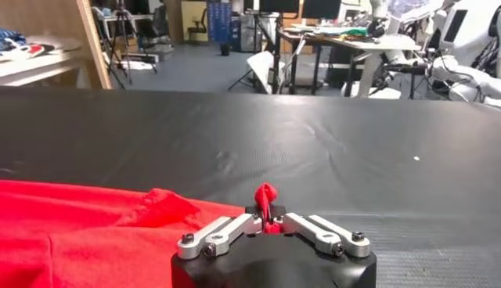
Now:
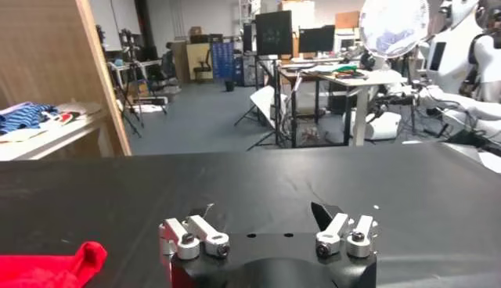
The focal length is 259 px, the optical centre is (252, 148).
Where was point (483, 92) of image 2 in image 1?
[498, 69]
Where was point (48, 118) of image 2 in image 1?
[13, 46]
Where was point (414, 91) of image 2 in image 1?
[427, 61]
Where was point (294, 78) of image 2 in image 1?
[297, 40]
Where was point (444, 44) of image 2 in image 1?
[465, 12]
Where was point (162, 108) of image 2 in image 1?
[152, 66]
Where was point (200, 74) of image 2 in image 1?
[194, 35]
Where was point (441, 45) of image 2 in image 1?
[462, 14]
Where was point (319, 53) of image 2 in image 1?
[323, 20]
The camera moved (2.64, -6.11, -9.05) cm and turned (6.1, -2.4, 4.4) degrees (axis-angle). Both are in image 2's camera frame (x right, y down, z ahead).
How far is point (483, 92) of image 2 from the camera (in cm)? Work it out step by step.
In image 1: (498, 69)
Lens distortion: small
Without the rotation = (498, 69) rotated by (-6.1, 2.4, -4.4) degrees = (505, 77)
Disparity in x = 505 - 483 = 22 px
Pixels from centre = 505 - 252 = 253 px
Depth = (focal length · move right - pixels from centre · move ahead) / disparity = (259 · 2.64 - 253 · (-9.05)) / 22 = (683.76 - (-2289.65)) / 22 = 2973.41 / 22 = 135.2 cm
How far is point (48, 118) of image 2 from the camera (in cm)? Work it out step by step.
In image 1: (13, 46)
Lens distortion: small
Without the rotation = (13, 46) rotated by (-6.1, 2.4, -4.4) degrees = (34, 96)
Disparity in y = 96 - 118 = -22 px
Pixels from centre = 96 - 148 = -52 px
Depth = (focal length · move down - pixels from centre · move ahead) / disparity = (259 · (-6.11) - (-52) · (-9.05)) / (-22) = (-1582.49 - 470.6) / (-22) = -2053.09 / (-22) = 93.3 cm
